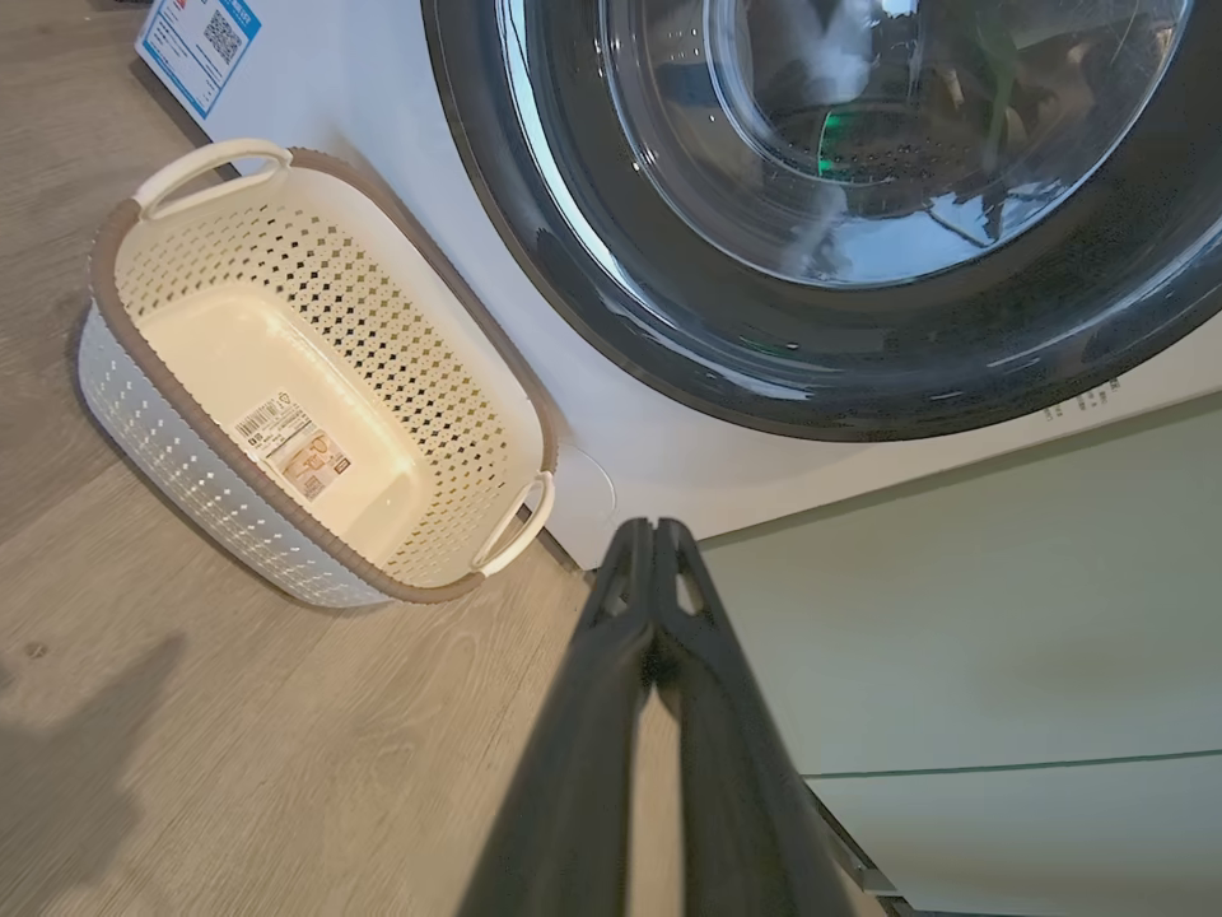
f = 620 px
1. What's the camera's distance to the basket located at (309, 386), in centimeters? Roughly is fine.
The basket located at (309, 386) sits about 51 centimeters away.
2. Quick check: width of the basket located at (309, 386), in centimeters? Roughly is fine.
Around 29 centimeters, I'd say.
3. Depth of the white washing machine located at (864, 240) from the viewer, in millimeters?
Roughly 380 millimeters from the viewpoint.
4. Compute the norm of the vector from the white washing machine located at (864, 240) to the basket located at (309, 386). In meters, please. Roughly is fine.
approx 0.44 meters
